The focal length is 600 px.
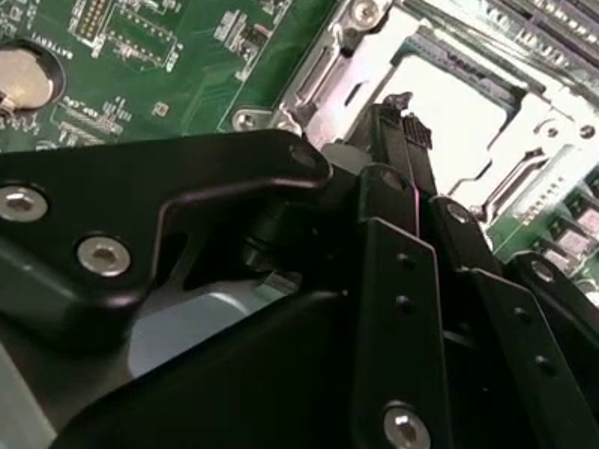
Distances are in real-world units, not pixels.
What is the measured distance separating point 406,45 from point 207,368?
124mm

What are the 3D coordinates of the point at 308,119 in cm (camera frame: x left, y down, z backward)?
(-0.3, -3.3, -18.2)

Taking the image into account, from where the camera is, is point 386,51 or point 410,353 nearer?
point 410,353

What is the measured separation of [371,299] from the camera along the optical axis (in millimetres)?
83

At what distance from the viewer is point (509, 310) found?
0.310 feet

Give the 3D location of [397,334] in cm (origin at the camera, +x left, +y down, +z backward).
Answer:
(-1.3, 1.4, -7.9)

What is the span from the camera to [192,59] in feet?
0.594

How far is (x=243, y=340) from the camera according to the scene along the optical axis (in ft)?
0.257

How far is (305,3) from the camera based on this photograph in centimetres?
16.8

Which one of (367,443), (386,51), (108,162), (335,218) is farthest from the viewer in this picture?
(386,51)

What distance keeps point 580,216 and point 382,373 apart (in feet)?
0.492

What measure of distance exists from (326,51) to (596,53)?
0.080 metres

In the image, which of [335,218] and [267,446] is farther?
[335,218]

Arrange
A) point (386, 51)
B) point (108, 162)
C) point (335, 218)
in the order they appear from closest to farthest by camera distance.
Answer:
point (108, 162)
point (335, 218)
point (386, 51)

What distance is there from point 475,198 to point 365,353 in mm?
132

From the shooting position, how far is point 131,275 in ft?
0.243

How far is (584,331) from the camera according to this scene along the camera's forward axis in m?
0.104

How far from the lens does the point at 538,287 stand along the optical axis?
113mm

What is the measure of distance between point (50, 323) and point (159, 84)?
12.8 centimetres

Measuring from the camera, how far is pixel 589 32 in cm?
16.2

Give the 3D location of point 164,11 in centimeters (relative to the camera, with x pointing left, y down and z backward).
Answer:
(4.0, -6.3, -17.4)
